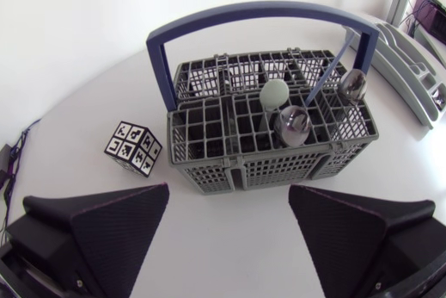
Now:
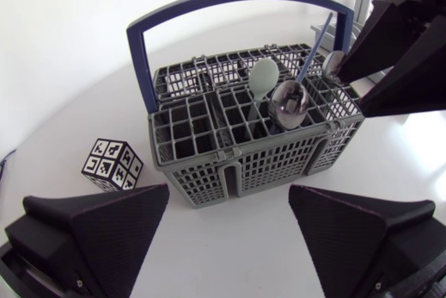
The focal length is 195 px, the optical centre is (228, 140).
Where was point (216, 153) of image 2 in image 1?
[222, 159]
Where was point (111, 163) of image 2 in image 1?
[132, 146]
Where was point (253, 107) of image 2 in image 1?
[264, 117]
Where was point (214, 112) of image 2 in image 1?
[228, 117]
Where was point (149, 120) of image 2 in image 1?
[168, 118]
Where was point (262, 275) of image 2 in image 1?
[253, 264]
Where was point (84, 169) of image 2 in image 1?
[107, 149]
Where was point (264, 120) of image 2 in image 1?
[271, 132]
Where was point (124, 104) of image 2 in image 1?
[149, 86]
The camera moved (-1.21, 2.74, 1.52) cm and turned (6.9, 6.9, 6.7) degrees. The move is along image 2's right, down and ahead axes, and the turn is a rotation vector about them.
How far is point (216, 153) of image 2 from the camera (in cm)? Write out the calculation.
Same point in image 1: (222, 159)
Lens distortion: small
With the camera's turn undone = (222, 159) rotated by (-6.9, -6.9, -6.7) degrees = (202, 185)
Shift in y = 185 - 153 = 32 px
Pixels from centre = 185 - 140 = 45 px
Depth = (focal length * move down - pixels from centre * move ahead) / shift = (195 * 2.74 - 45 * 1.52) / 32 = (534.3 - 68.4) / 32 = 465.9 / 32 = 14.6 cm
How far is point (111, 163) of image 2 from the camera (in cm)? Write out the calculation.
Same point in image 1: (132, 146)
Lens distortion: too large to triangulate
Depth ≈ 21.7 cm
